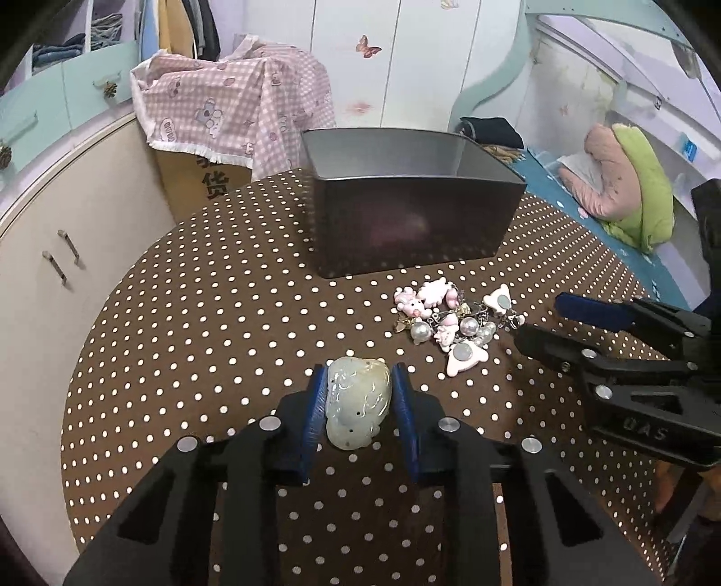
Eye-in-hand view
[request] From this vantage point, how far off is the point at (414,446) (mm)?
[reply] 71
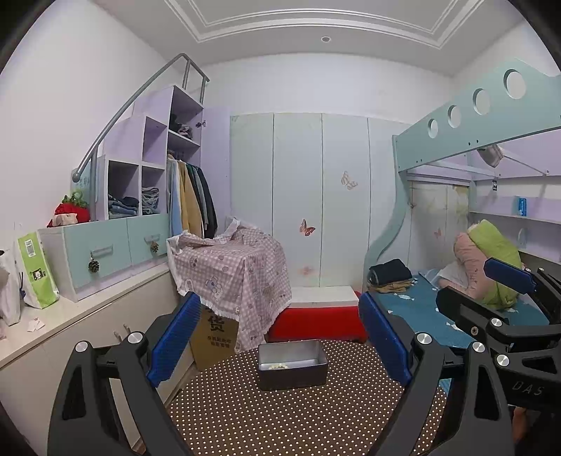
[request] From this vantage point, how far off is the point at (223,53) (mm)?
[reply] 1537
